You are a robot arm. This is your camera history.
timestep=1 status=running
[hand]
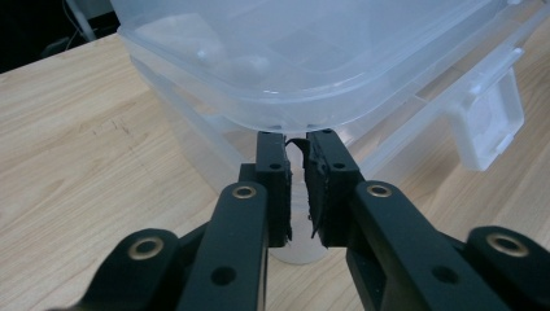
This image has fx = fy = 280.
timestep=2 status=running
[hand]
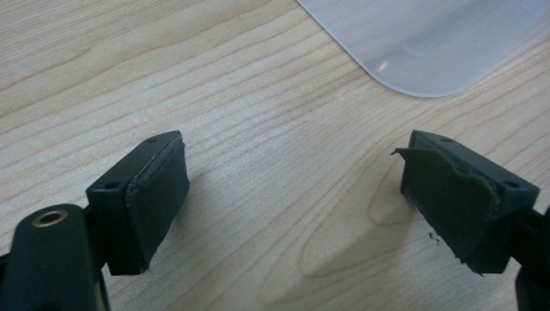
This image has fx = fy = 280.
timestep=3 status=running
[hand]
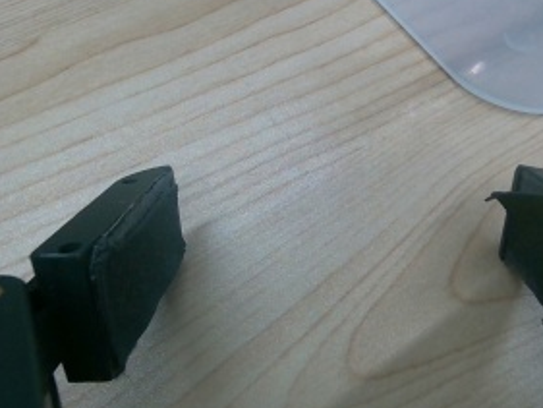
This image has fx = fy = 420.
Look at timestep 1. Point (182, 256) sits 6.4 centimetres from the camera.
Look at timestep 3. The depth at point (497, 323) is 9.3 centimetres.
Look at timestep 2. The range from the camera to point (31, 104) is 11.7 centimetres.
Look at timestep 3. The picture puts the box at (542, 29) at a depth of 12.7 centimetres.
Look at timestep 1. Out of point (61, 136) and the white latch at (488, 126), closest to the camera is the white latch at (488, 126).
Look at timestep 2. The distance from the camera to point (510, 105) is 12.1 centimetres.
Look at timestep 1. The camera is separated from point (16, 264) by 20.4 centimetres.
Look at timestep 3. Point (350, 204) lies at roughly 10.8 centimetres from the camera.
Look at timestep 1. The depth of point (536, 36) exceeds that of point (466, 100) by 22.6 centimetres.
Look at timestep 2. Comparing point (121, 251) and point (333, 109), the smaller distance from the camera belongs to point (121, 251).
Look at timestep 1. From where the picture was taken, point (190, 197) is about 23.6 centimetres away.
